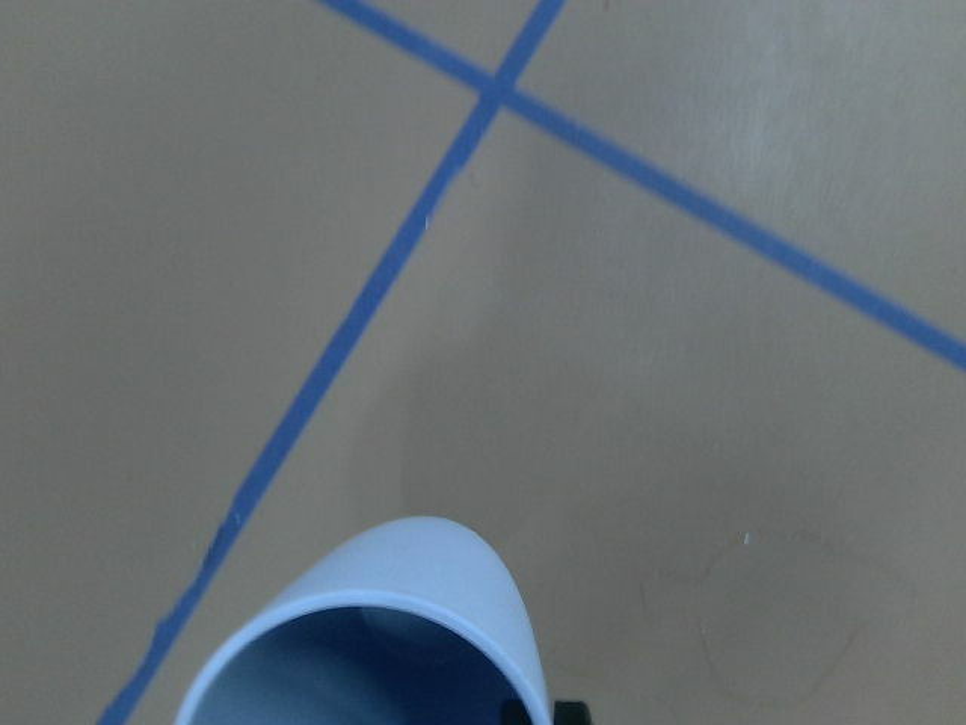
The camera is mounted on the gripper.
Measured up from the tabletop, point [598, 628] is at 0 mm.
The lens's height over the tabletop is 293 mm.
